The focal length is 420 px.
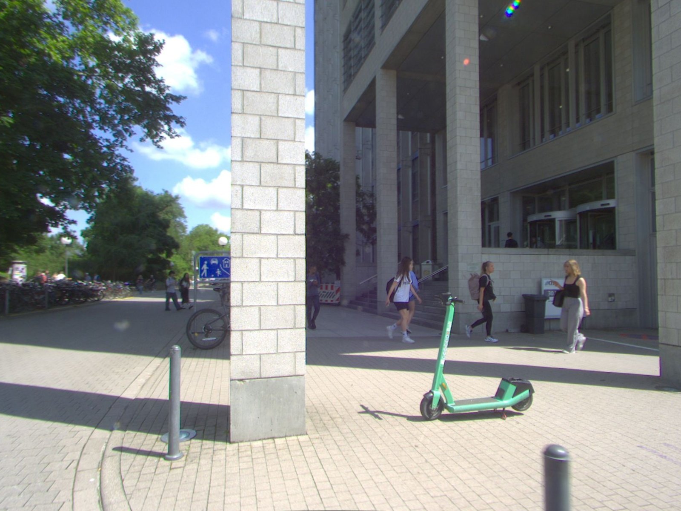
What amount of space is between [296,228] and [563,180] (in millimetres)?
13893

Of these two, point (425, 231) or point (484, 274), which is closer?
point (484, 274)

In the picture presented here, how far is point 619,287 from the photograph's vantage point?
1146 centimetres

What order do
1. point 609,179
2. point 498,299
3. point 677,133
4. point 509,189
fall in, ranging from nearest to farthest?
point 677,133 → point 498,299 → point 609,179 → point 509,189

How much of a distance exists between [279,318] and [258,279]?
377 millimetres

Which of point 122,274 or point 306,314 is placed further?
point 122,274

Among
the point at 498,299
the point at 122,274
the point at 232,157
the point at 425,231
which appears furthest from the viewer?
the point at 122,274

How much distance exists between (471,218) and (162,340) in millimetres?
7717

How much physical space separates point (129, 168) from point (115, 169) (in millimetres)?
2330

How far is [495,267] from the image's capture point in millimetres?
10527

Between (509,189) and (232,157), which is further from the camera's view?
(509,189)

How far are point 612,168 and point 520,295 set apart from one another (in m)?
5.79

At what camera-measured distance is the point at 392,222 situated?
15669 millimetres

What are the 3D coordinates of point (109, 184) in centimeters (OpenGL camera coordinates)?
(-1155, 342, -2069)

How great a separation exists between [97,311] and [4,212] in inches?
178

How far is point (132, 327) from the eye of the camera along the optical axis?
1119cm

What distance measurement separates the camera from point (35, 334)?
9.39 meters

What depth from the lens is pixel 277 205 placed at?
364cm

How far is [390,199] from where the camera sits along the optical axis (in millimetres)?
15693

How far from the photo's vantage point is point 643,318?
37.7 feet

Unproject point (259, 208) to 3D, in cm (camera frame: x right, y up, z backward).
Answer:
(-70, 39, -361)

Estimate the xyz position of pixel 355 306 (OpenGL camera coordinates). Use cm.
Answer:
(65, -224, -1896)

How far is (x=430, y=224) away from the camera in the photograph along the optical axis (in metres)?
25.1
